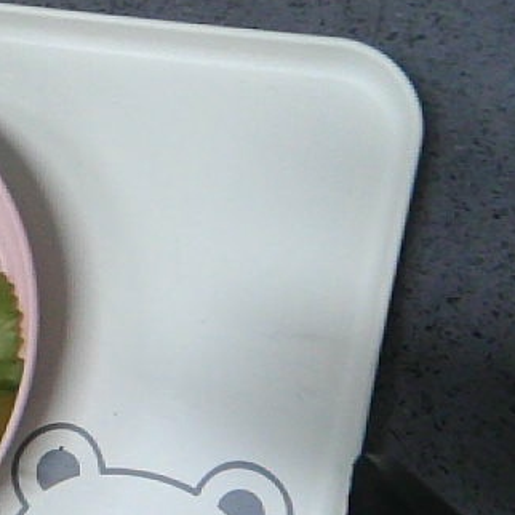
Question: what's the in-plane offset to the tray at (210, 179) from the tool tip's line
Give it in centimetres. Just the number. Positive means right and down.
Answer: (+1.6, -1.2)

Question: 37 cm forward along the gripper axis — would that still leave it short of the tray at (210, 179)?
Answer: No

